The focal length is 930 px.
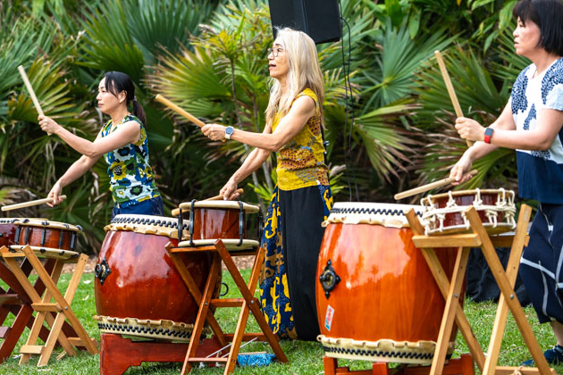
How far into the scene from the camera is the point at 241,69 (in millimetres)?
8935

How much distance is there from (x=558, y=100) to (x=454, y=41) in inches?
246

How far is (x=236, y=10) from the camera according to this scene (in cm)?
932

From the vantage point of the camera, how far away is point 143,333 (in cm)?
522

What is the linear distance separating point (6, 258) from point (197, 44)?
13.3 feet

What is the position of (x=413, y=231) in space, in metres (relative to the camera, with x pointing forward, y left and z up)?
(3.85, -0.55, -0.18)

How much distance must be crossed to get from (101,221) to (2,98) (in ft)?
5.60

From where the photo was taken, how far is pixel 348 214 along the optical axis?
4.08 meters

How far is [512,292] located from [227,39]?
5370 mm

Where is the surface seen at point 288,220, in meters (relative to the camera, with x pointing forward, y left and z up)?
(5.40, -0.04, -0.19)

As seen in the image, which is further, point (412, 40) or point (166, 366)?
point (412, 40)

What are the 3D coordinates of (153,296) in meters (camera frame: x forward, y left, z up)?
(5.19, 0.72, -0.61)

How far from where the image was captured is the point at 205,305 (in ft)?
17.0

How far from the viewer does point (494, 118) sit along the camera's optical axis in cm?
896

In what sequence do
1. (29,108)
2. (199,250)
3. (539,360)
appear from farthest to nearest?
(29,108) → (199,250) → (539,360)

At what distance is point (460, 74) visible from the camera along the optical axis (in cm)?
897

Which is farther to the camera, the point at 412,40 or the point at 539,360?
the point at 412,40

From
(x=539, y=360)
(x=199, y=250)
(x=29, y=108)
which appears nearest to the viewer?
(x=539, y=360)

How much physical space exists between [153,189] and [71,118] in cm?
421

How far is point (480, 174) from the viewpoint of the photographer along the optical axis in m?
8.63

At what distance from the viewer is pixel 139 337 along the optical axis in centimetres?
530

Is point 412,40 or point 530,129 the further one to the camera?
point 412,40

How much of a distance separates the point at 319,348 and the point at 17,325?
1.90 m
